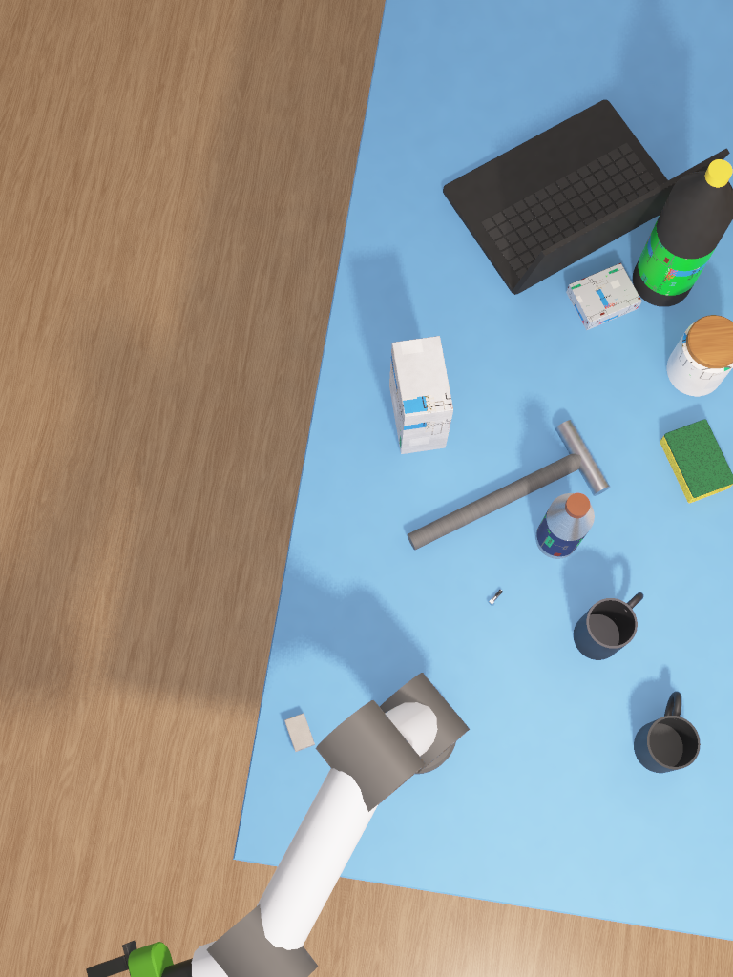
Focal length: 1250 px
From the camera's viewpoint, the farther of the sponge at (697, 461) and the spot at (94, 746) is the spot at (94, 746).
Seen from the camera, the box at (420, 394) lies at a depth of 162 cm.
Depth comparison of the spot at (285, 548) and the spot at (302, 589): the farther is the spot at (285, 548).
The z-distance from the camera to the spot at (673, 264) is 171 cm.
In camera coordinates, the block at (300, 732) has a depth of 164 cm.
The spot at (584, 654) is at a depth of 169 cm.
